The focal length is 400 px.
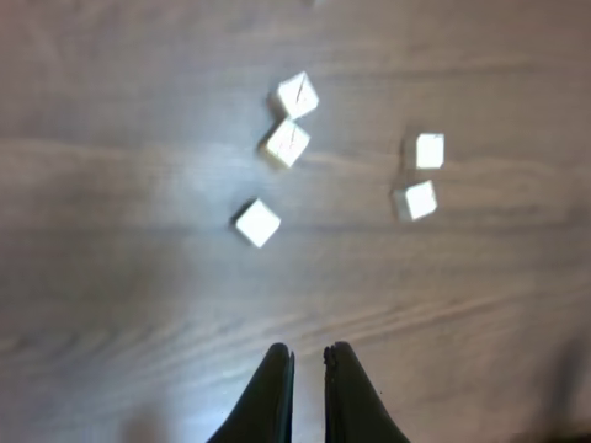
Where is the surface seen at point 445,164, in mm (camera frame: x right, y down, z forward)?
(168, -64, 445)

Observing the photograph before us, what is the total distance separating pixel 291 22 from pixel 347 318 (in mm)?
302

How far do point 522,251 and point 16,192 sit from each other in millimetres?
536

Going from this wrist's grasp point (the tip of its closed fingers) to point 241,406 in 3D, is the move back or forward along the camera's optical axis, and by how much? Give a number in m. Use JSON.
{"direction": "back", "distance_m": 0.030}

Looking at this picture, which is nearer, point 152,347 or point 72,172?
point 72,172

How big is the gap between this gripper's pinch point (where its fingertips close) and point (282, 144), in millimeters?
281

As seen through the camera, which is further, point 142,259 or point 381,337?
point 381,337

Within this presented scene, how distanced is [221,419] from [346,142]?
301 mm

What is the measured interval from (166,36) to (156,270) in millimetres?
207

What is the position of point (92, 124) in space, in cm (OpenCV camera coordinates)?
(-17.1, -8.2, 33.9)

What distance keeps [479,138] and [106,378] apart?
458mm

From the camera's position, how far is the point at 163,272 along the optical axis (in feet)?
1.19

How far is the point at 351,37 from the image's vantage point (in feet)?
1.32

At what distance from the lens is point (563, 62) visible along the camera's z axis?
0.49 meters

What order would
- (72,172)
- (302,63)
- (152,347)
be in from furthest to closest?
(302,63), (152,347), (72,172)

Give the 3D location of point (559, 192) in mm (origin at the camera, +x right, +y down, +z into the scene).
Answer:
(336, -37, 498)

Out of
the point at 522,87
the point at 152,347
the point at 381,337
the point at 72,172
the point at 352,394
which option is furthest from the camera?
the point at 522,87

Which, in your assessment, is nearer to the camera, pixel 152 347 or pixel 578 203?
pixel 152 347

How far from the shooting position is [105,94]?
1.116ft

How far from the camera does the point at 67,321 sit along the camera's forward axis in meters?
0.34

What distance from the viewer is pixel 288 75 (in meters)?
0.39

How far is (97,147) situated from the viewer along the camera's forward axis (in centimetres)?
34.1

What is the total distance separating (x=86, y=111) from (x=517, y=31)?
474 millimetres

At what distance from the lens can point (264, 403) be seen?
0.07 metres

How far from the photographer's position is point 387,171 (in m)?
0.42

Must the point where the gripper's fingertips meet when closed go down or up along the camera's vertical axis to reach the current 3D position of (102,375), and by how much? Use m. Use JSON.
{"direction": "down", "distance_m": 0.103}

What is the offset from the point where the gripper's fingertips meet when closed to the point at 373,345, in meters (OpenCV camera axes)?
(0.084, 0.101, 0.339)
